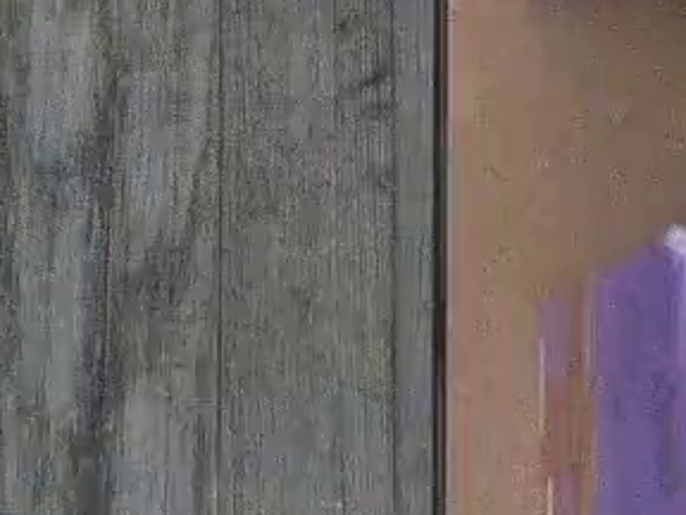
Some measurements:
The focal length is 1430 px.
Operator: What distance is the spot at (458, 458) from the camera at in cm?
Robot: Approx. 31.7 cm.
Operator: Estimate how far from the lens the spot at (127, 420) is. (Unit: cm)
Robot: Approx. 39.2 cm.
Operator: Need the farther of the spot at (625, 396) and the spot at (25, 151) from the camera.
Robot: The spot at (25, 151).
